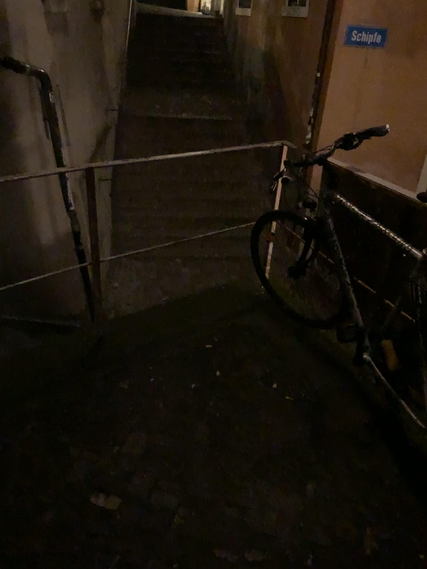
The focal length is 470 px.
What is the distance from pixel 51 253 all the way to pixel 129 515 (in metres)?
2.76

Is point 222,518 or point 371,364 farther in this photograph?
point 371,364

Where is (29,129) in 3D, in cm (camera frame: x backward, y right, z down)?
(-337, -131, -107)

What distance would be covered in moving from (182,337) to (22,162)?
1855 millimetres

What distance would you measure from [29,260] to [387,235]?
113 inches

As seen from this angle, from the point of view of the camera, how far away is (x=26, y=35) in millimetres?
3355

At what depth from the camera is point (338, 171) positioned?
2.23m

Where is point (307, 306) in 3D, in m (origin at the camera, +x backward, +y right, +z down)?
(-2.64, 0.53, 0.16)

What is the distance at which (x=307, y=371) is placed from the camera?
7.60 feet

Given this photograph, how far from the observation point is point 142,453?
1.80m

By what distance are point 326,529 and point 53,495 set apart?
926 millimetres

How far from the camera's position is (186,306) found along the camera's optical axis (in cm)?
279

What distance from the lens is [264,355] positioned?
7.88 ft

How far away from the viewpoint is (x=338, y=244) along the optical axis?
2283 millimetres

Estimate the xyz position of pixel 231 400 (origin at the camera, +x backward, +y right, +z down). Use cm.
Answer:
(-209, 8, 54)

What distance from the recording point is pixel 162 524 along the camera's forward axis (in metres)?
1.54

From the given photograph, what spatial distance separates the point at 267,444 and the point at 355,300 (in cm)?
70

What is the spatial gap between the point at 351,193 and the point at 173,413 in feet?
4.14

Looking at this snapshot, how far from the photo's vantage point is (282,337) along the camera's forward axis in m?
2.56

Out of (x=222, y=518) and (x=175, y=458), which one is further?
(x=175, y=458)
